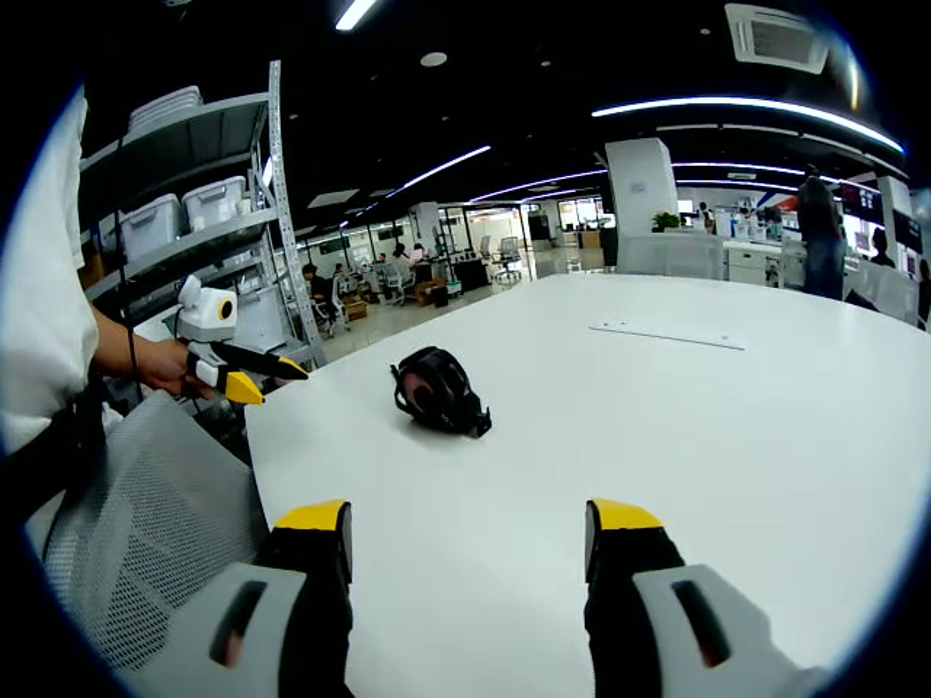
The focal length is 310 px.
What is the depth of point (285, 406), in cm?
47.5
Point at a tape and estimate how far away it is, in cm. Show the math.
Position in the image: (438, 390)
Edges: (411, 355), (458, 434)
Size in the image = √((458 − 411)² + (434 − 355)²) = 92 px
Real size ≈ 9.6 cm
Distance from the camera = focal length × real size ÷ size in the image = 310 × 9.6 ÷ 92 = 32.3 cm
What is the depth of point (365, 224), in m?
5.15
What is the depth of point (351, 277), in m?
5.24
